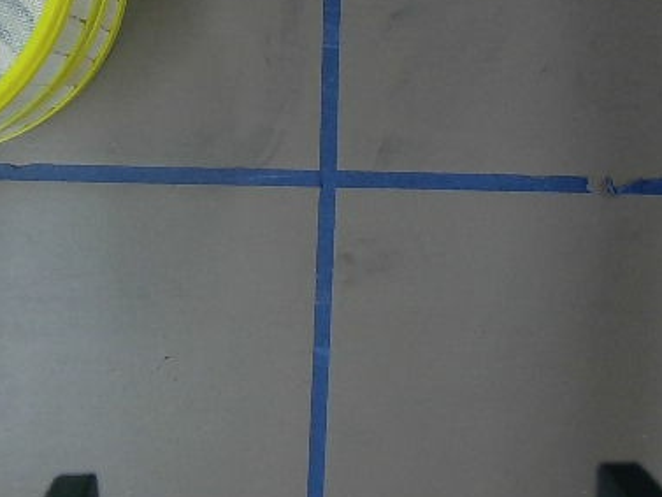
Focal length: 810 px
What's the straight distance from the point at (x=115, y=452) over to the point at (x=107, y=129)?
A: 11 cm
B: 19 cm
B
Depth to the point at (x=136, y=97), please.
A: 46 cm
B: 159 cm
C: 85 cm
A
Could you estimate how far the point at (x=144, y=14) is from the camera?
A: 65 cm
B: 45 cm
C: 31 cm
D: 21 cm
B
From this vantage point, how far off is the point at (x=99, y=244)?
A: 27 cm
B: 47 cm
B
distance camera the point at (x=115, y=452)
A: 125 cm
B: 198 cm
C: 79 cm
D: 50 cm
D
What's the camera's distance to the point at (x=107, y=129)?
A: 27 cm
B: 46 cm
B
